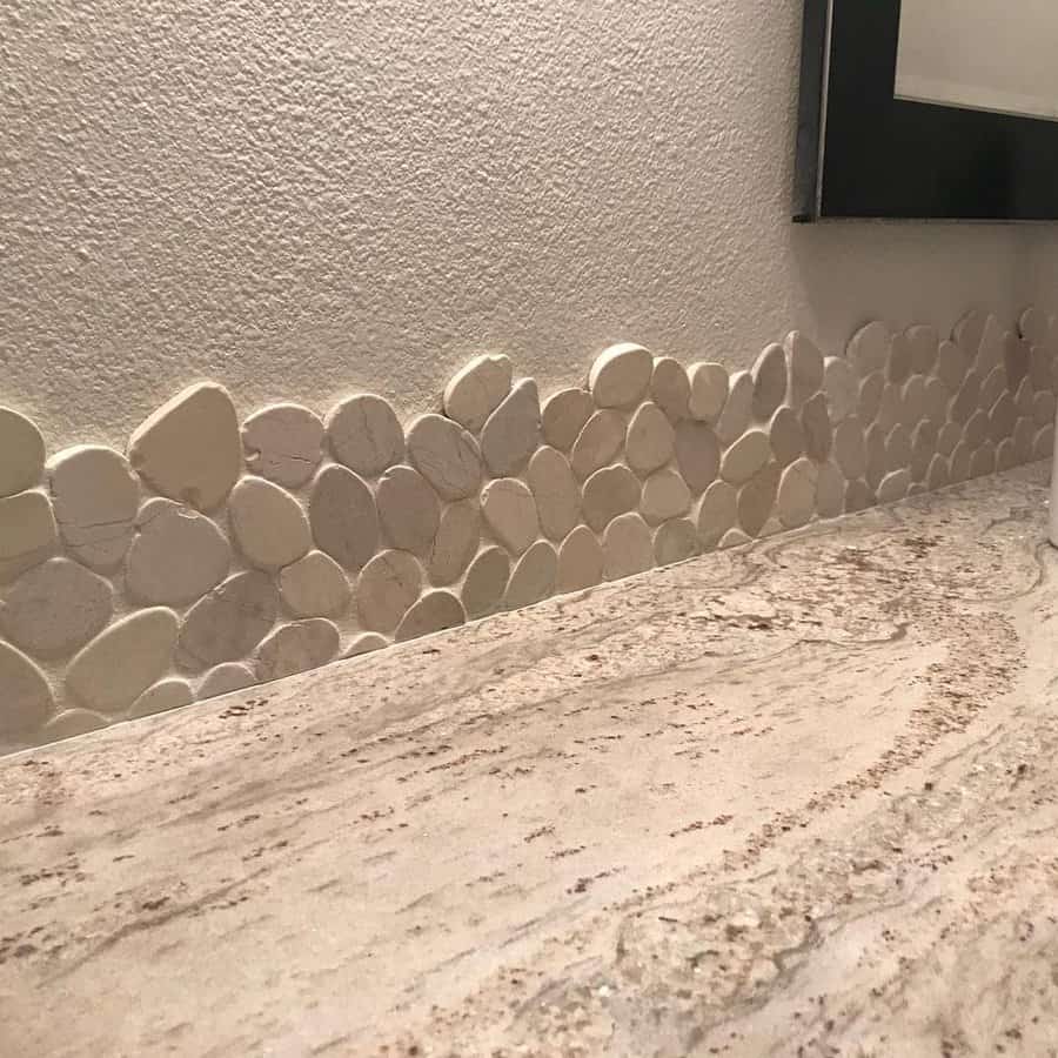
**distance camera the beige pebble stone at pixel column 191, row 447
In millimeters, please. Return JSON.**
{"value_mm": 722}

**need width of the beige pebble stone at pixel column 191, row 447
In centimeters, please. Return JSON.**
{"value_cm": 4.7}

